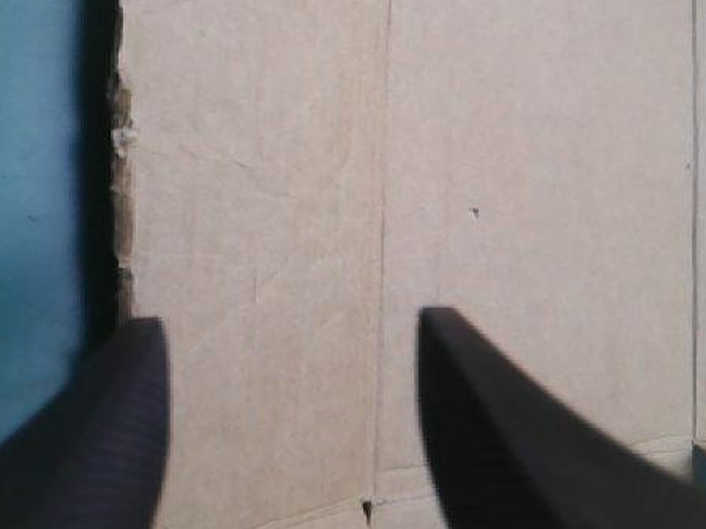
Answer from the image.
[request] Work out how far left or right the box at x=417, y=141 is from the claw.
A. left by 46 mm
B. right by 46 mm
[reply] B.
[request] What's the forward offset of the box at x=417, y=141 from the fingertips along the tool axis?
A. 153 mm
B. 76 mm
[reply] A.
